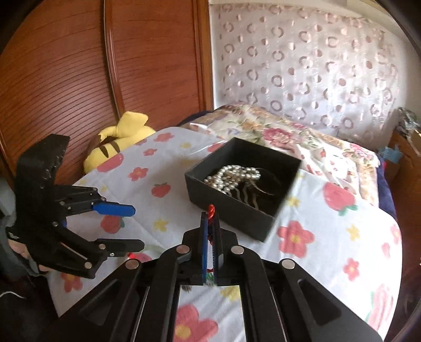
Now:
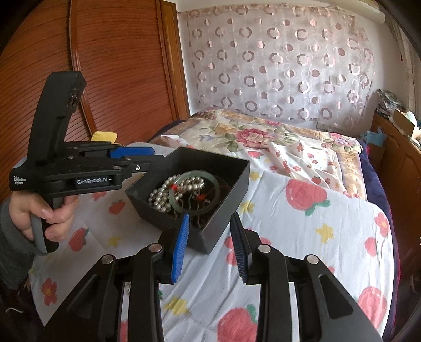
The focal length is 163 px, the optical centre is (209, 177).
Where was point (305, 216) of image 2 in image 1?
[338, 216]
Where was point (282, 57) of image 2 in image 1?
[311, 61]
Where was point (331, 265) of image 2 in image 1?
[357, 260]
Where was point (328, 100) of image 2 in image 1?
[351, 110]
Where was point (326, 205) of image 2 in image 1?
[354, 209]
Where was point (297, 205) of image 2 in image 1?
[332, 206]
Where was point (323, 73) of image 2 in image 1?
[349, 83]
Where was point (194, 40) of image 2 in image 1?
[225, 33]
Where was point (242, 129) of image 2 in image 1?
[269, 128]
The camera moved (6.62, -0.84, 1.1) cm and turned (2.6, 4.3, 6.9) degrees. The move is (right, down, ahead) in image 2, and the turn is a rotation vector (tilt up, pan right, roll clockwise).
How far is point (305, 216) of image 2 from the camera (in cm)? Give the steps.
Match in image 1: (338, 216)
Lens distortion: too large to triangulate
Estimated depth ≈ 20.0 cm
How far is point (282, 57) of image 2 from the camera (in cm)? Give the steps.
Match in image 1: (311, 61)
Lens distortion: too large to triangulate
Estimated depth ≈ 126.3 cm
